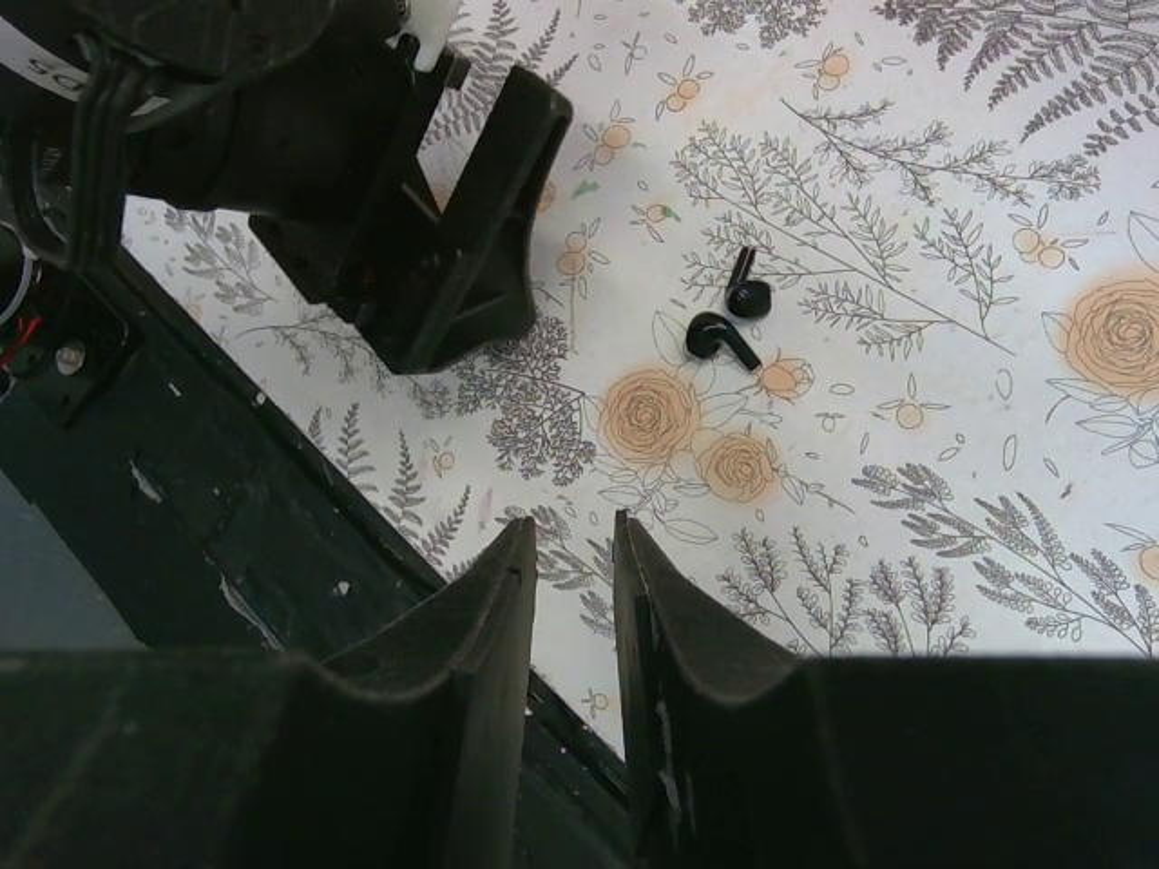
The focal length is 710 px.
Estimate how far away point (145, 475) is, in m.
0.365
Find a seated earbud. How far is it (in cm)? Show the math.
Location: (710, 330)
Opposite edges: (687, 330), (748, 345)
Apparent size = sqrt((748 - 687)**2 + (345 - 330)**2) = 63 px
Real size ~ 2.4 cm
Depth = focal length * real size / apparent size = 710 * 2.4 / 63 = 27.0 cm
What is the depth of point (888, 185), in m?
0.276
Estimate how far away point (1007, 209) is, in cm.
26.1
